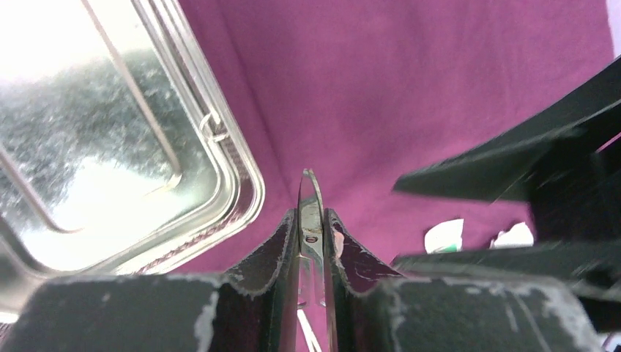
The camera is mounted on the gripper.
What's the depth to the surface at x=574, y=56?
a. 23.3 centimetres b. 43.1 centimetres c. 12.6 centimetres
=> b
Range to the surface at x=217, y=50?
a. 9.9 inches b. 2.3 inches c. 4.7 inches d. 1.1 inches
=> a
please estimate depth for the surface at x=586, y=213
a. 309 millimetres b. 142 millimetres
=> b
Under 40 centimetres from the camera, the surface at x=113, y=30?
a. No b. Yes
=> b
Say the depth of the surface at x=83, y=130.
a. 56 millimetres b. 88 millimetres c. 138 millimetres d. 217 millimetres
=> d
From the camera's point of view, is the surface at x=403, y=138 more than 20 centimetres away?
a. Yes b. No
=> a
